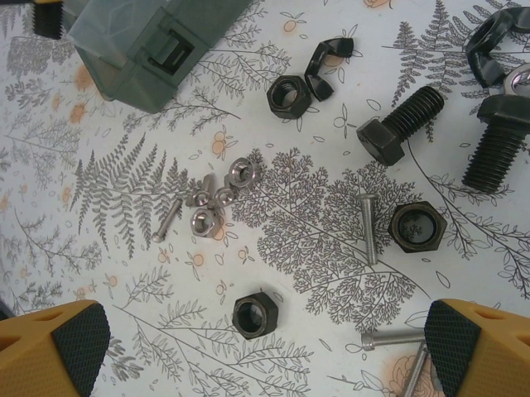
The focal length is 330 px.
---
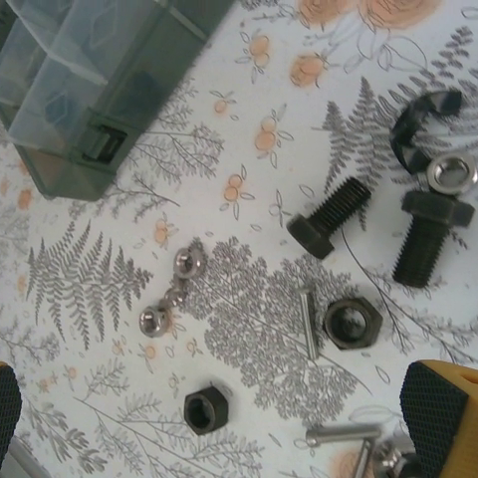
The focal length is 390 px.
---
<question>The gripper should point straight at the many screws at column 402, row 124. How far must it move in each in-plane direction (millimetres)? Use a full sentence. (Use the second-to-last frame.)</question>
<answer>The end effector points straight at the many screws at column 402, row 124 after shifting 66 millimetres to the right and 34 millimetres up.</answer>
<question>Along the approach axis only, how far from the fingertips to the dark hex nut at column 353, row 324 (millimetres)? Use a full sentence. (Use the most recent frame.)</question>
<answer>Depth-wise, along the approach, the dark hex nut at column 353, row 324 lies in front of the fingers by 85 millimetres.</answer>
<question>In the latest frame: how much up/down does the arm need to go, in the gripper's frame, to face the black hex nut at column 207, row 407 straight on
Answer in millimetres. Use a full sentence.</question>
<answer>Aligning the fingers with the black hex nut at column 207, row 407, as seen in the wrist camera, takes a vertical move of 124 millimetres down.</answer>
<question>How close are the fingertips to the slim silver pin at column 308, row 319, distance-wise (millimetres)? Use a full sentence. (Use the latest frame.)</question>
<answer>The slim silver pin at column 308, row 319 sits 118 millimetres from the gripper's fingertips.</answer>
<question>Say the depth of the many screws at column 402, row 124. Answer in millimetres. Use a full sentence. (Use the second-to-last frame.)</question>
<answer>The distance from the camera to the many screws at column 402, row 124 comes out to 158 millimetres.</answer>
